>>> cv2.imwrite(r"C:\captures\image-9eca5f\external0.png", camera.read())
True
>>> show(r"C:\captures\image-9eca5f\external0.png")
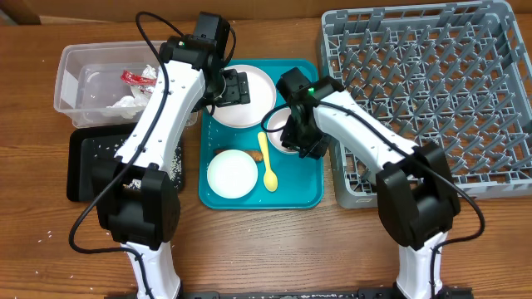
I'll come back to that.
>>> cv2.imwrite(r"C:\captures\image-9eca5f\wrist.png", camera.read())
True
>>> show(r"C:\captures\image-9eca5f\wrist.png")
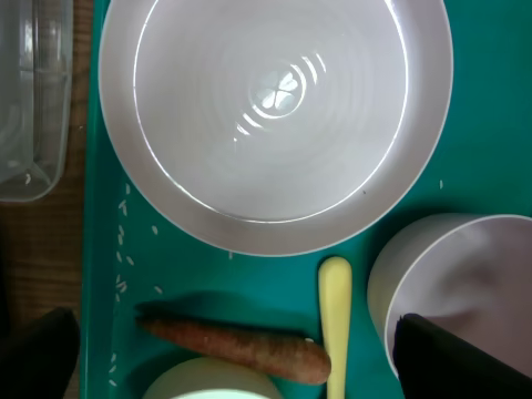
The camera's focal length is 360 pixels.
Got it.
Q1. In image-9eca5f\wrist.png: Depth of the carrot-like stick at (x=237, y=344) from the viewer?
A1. 221mm or so.

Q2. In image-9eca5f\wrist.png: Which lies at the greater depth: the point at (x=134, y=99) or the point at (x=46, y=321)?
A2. The point at (x=134, y=99).

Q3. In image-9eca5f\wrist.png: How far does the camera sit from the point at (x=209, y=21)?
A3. It's roughly 190mm from the lens.

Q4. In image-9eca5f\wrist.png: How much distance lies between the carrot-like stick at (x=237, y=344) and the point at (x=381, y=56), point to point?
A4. ~189mm

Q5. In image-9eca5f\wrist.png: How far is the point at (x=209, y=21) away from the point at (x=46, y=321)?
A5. Straight line: 167mm.

